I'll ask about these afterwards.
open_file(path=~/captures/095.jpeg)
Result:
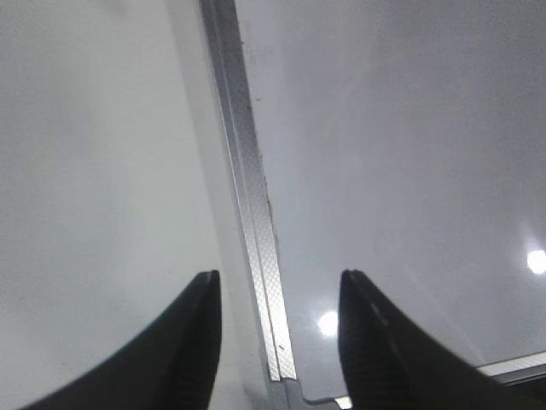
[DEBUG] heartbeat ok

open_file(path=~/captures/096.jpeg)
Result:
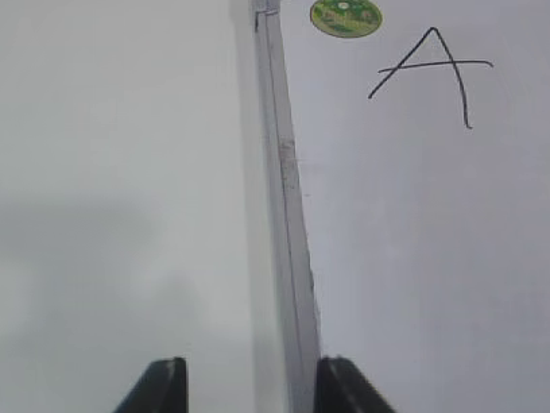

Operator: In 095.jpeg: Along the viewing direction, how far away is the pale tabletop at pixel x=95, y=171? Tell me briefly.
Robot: The camera is 25.5 centimeters from the pale tabletop at pixel x=95, y=171.
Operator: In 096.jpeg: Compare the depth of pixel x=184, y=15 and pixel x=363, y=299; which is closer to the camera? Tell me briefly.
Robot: Pixel x=363, y=299 is closer.
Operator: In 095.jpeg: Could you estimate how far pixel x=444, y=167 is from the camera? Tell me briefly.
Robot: I'd estimate 26.0 centimeters.
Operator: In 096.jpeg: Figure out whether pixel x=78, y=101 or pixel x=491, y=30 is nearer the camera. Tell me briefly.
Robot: I'd say pixel x=78, y=101.
